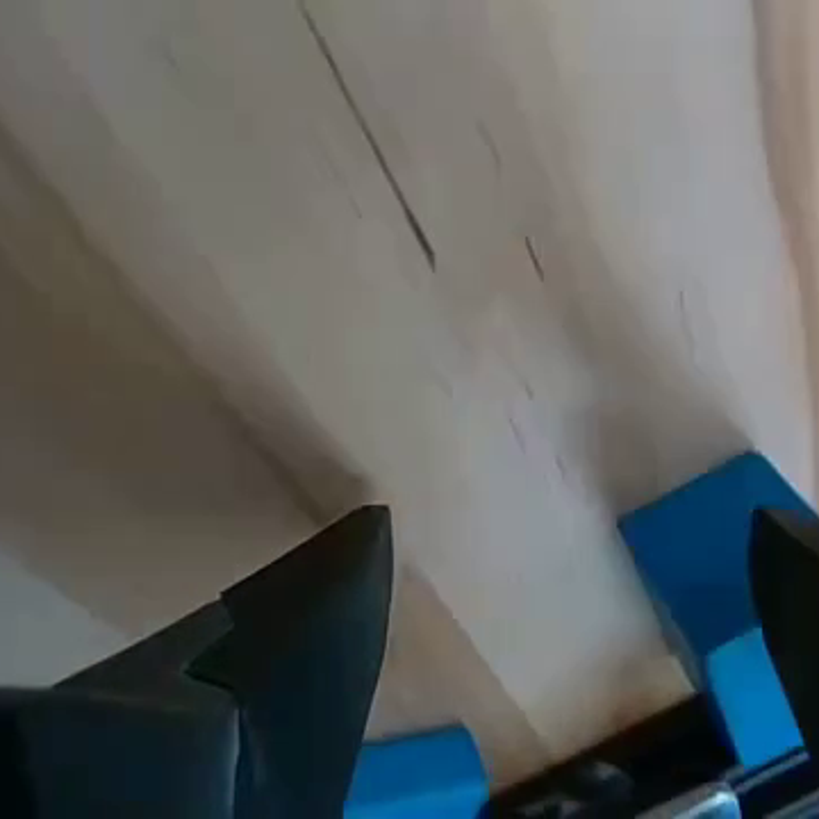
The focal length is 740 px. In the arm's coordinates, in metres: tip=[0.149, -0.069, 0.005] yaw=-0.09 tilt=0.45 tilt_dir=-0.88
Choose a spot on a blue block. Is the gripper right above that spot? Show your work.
Blue block: at (713, 567)
Going straight down, the gripper lands at: (538, 485)
Offset right in the image ≈ 0.025 m
Offset up in the image ≈ -0.015 m
Image right, in the arm's axes = (cos(yaw), sin(yaw)) = (cos(-0.09), sin(-0.09)) = (0.996, -0.090)
Image up, in the arm's axes = (-sin(yaw), cos(yaw)) = (0.090, 0.996)
Move = offset right × image right + offset up × image up = 0.025 × (0.996, -0.090) + (-0.015) × (0.090, 0.996) = (0.024, -0.017) m
New position = tip + move = (0.149, -0.069) + (0.024, -0.017) = (0.173, -0.086) m
Length of the move = √(0.024² + (-0.017)²) = 0.029 m
Lined up (within 0.02 m)? 0.029 ≥ 0.02, so no
